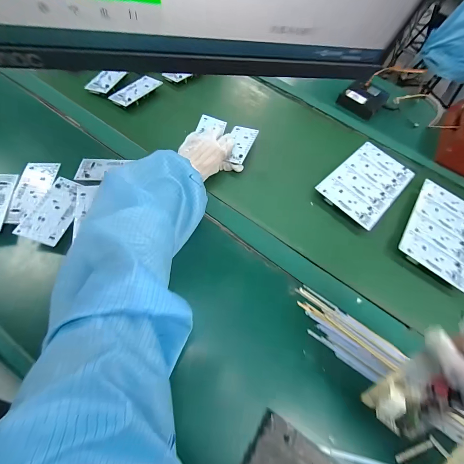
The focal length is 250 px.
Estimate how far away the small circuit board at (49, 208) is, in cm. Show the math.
Edge pixels: (77, 183), (30, 240)
Actual size ≈ 11.4 cm
Size in the image = √((77 - 30)² + (240 - 183)²) = 74 px
Depth = focal length × actual size / size in the image = 250 × 11.4 / 74 = 38.5 cm
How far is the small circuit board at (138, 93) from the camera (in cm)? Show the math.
Edge pixels: (114, 104), (157, 79)
Actual size ≈ 11.1 cm
Size in the image = √((157 - 114)² + (104 - 79)²) = 50 px
Depth = focal length × actual size / size in the image = 250 × 11.1 / 50 = 55.5 cm
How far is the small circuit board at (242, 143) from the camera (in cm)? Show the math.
Edge pixels: (248, 127), (230, 162)
Actual size ≈ 8.0 cm
Size in the image = √((248 - 230)² + (162 - 127)²) = 39 px
Depth = focal length × actual size / size in the image = 250 × 8.0 / 39 = 51.3 cm
